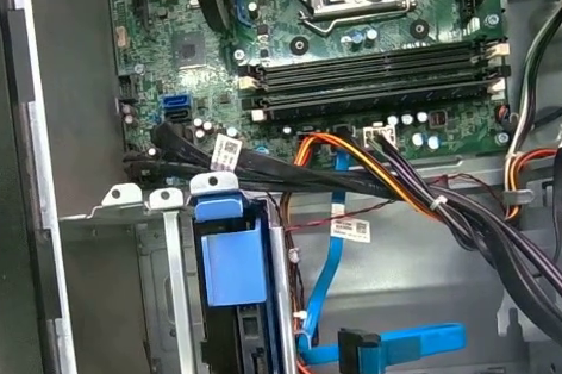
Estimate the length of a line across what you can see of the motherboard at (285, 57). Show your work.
Actual size ≈ 24.2 cm
Edges: (117, 57), (505, 57)
Apparent size = 505 − 117 = 388 px
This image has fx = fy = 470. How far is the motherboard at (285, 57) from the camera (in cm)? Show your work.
Depth = focal length × actual size ÷ apparent size = 470 × 24.2 ÷ 388 = 29.3 cm
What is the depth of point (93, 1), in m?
0.28
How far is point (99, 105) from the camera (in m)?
0.27
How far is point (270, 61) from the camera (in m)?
0.30
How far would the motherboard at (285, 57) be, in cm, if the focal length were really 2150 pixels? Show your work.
Depth = focal length × actual size ÷ apparent size = 2150 × 24.2 ÷ 388 = 134.1 cm
